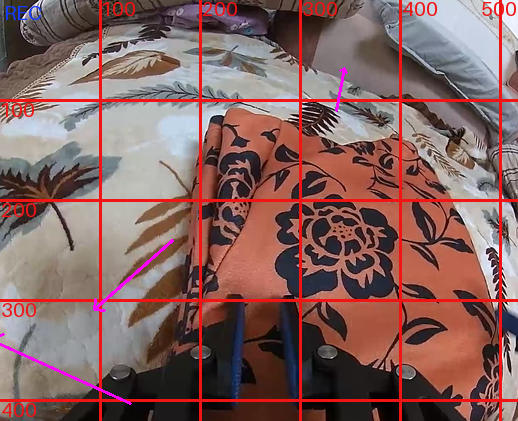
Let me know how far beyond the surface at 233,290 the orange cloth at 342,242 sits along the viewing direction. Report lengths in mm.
28 mm
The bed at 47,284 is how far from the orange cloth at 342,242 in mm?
177 mm
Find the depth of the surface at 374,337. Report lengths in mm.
103 mm
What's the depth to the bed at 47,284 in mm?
112 mm
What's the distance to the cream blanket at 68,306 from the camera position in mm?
111 mm
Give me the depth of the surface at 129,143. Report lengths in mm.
212 mm
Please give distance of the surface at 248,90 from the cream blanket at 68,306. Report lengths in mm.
345 mm
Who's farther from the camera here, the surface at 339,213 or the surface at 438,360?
the surface at 339,213
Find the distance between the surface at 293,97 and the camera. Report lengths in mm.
374 mm
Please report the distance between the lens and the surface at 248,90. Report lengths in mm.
352 mm
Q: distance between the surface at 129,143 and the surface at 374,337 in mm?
238 mm
